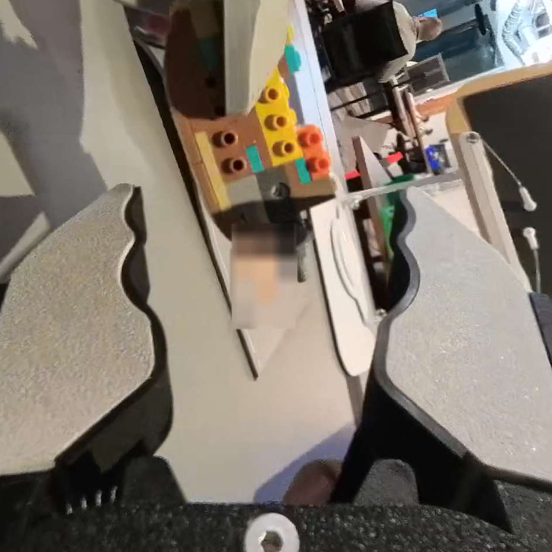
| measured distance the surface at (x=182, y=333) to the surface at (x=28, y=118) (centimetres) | 10.8 |
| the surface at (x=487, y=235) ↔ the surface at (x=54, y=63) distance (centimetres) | 43.4 |
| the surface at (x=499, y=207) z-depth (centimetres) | 46.5 |
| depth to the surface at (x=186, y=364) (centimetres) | 21.4 |
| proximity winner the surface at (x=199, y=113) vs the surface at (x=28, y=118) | surface at (x=199, y=113) |
